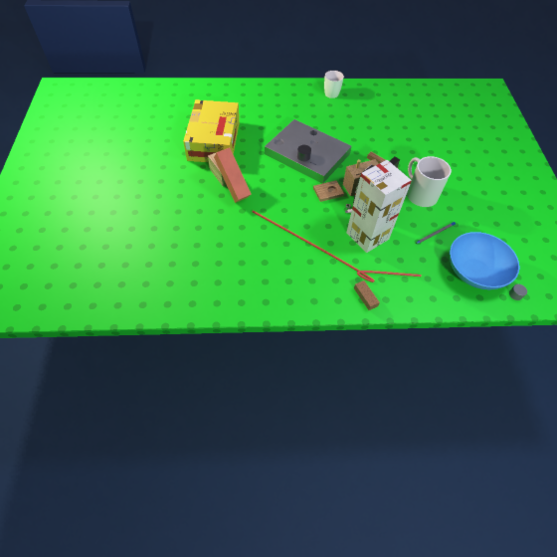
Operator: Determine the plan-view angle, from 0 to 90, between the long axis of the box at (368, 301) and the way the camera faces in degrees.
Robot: 28 degrees
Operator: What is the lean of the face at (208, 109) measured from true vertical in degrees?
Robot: 90 degrees
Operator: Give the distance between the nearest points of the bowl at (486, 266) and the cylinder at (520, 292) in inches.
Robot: 0.7 in
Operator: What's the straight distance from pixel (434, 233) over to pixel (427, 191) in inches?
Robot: 4.6 in
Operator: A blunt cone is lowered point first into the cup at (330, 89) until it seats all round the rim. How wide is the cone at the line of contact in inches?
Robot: 2.4 in
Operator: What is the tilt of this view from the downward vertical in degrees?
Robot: 33 degrees
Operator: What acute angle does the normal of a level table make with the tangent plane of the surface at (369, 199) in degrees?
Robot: 0 degrees
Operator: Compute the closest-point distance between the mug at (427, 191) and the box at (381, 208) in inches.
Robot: 5.9 in
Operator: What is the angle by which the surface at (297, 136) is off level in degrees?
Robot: 0 degrees
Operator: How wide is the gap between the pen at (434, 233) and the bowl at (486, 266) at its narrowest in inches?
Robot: 2.7 in
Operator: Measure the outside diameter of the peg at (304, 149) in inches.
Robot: 1.6 in
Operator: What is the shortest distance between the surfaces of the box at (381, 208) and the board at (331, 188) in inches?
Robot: 4.3 in
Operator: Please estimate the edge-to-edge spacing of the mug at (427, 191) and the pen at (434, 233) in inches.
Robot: 3.1 in
